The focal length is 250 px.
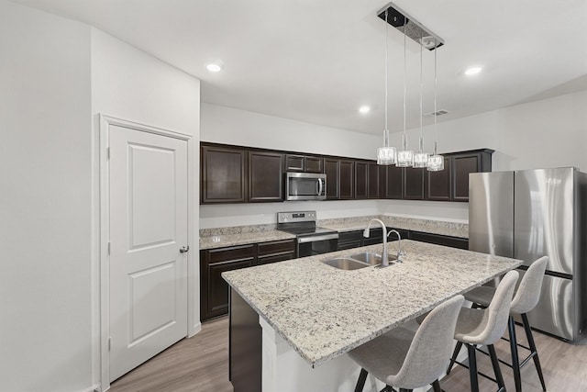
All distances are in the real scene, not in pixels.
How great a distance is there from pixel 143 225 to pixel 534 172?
394 centimetres

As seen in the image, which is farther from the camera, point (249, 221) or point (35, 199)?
point (249, 221)

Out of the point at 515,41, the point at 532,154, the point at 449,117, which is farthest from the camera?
the point at 449,117

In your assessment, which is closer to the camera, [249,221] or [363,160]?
[249,221]

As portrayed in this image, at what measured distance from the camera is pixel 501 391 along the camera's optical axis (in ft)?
5.31

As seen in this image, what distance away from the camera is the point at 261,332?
4.58 feet

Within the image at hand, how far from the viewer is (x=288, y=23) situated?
1834 millimetres

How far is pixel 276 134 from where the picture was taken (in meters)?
4.15

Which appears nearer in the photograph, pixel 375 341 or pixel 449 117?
pixel 375 341

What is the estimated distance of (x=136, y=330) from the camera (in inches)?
85.9

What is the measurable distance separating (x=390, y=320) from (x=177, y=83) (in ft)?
8.68

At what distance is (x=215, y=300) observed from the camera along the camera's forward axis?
297 centimetres

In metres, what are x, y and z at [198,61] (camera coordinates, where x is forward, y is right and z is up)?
(2.36, -0.88, 1.24)

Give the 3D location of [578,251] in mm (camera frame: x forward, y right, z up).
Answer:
(2588, 2896, -560)

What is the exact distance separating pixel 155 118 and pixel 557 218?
4018mm

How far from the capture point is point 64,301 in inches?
70.9

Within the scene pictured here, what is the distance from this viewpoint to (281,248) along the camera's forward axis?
3420mm

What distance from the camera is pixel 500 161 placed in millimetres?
3773

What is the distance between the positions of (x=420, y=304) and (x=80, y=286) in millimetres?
2281

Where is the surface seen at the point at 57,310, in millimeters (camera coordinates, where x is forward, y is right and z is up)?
(1777, -1650, -801)

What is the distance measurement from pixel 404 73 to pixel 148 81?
2.45m

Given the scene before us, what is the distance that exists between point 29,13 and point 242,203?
2.47 metres

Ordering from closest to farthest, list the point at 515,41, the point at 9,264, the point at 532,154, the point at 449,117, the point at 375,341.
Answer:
1. the point at 375,341
2. the point at 9,264
3. the point at 515,41
4. the point at 532,154
5. the point at 449,117
